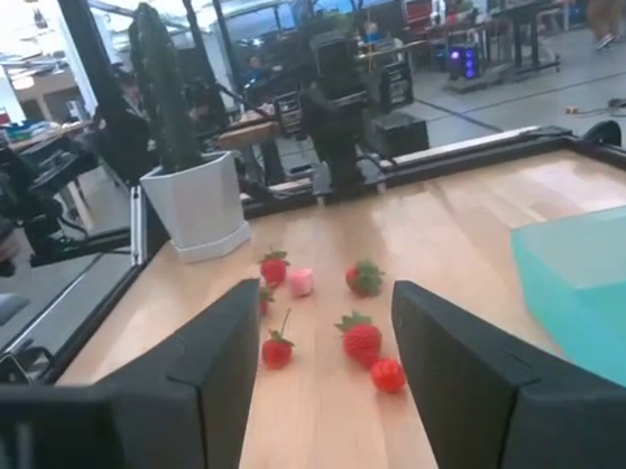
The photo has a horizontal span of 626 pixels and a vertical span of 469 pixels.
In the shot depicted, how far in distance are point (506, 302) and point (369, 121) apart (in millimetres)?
307

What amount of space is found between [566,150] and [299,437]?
66.4cm

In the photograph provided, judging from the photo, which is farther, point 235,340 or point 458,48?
point 458,48

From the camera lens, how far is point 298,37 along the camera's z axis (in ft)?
1.921

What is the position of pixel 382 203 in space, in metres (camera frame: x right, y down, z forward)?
(0.112, -0.050, 0.692)

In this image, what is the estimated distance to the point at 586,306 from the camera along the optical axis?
0.894 ft

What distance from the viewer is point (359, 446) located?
0.930 feet

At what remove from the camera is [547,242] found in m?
0.372

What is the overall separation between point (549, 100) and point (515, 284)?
13.645 ft

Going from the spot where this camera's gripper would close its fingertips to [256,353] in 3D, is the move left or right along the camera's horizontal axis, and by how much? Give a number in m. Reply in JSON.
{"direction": "left", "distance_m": 0.018}

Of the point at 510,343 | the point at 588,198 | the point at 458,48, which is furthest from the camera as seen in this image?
the point at 458,48

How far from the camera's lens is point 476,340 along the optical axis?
7.2 cm

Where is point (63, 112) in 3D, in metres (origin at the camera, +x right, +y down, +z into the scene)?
(-2.788, -1.361, 4.547)

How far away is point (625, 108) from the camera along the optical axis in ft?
11.055

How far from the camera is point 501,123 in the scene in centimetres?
358.6

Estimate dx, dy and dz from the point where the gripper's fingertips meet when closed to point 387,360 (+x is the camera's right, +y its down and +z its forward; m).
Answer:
(0.051, 0.078, 0.215)

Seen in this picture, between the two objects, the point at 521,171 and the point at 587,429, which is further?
the point at 521,171

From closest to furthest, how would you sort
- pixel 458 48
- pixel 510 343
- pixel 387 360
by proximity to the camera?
pixel 510 343 → pixel 387 360 → pixel 458 48

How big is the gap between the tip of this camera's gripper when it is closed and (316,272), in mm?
422

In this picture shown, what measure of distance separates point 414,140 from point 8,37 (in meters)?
4.289

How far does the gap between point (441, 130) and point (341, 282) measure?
350.8 cm

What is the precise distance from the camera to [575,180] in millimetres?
598

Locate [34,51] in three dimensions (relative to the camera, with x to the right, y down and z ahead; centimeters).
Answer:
(-296.1, -194.8, 430.1)

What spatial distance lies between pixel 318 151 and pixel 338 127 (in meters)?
0.186

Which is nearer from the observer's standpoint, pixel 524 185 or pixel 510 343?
pixel 510 343

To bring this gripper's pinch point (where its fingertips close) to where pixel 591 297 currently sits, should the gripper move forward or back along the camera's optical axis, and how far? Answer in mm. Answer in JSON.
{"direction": "forward", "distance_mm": 262}

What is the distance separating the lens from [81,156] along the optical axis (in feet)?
2.631
